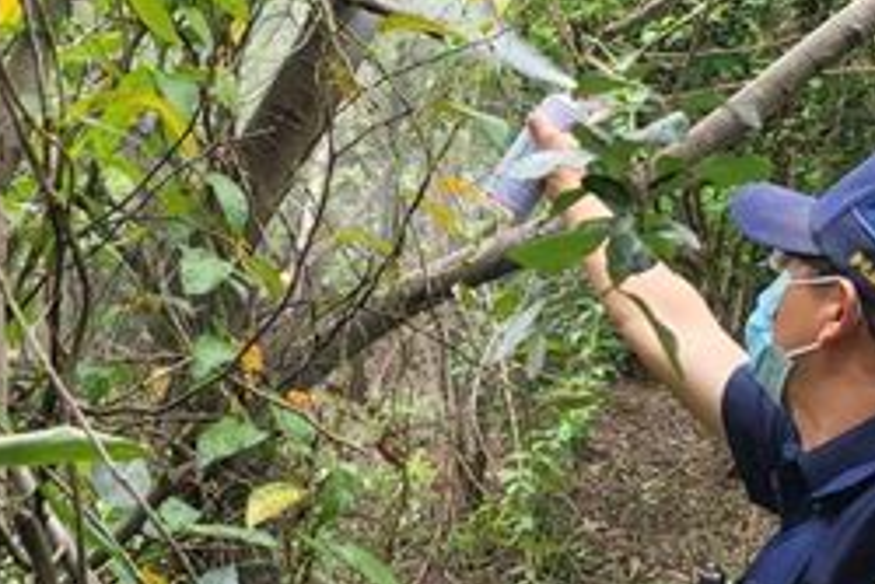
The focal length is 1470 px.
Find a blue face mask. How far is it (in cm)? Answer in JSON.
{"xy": [768, 333], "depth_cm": 156.8}
